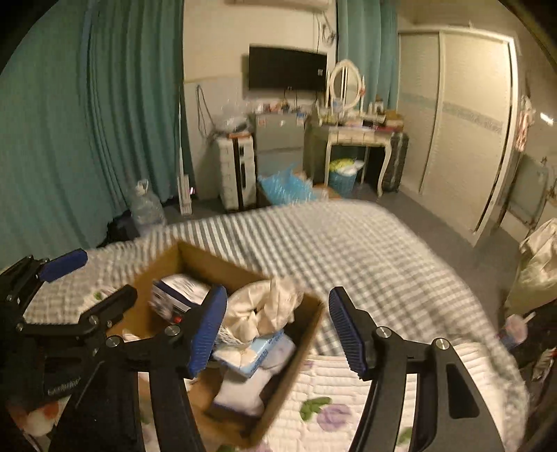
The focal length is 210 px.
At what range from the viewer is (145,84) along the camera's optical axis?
1191 mm

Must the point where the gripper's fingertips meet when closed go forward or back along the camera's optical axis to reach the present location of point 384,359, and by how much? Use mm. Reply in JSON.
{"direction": "back", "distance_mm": 68}

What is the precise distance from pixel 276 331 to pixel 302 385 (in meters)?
0.117

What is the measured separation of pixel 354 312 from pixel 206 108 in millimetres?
1869

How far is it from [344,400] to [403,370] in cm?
23.9

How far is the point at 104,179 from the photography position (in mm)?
1422

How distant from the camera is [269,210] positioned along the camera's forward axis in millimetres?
522

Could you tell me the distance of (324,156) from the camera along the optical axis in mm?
1714

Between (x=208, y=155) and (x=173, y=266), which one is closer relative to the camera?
(x=173, y=266)

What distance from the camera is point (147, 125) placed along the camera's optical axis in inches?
55.27

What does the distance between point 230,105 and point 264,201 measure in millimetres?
882

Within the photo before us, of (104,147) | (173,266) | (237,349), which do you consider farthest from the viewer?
(104,147)

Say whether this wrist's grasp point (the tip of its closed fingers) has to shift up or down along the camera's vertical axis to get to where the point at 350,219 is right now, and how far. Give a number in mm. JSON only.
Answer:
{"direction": "up", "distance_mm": 70}

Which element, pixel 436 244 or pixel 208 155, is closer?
pixel 436 244

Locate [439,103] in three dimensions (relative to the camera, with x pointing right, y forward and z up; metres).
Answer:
(1.530, 1.312, 1.224)

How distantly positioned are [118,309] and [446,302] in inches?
17.65

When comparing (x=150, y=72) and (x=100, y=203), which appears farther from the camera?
(x=100, y=203)

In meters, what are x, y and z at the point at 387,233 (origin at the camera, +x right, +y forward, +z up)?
(0.254, 0.454, 0.000)

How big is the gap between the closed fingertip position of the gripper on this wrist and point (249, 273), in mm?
121

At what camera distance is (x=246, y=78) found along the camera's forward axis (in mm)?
1433

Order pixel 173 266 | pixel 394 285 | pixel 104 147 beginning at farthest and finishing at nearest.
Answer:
1. pixel 104 147
2. pixel 394 285
3. pixel 173 266

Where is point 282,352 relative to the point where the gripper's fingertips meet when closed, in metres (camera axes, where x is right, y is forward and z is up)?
(0.003, 0.088, -0.098)

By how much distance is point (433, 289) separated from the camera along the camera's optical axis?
0.308 m

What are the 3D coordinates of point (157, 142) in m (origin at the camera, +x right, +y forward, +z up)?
(-1.058, 1.552, 0.793)

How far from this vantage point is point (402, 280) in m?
0.336

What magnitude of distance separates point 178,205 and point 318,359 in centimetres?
193.4

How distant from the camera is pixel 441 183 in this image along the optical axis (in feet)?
5.259
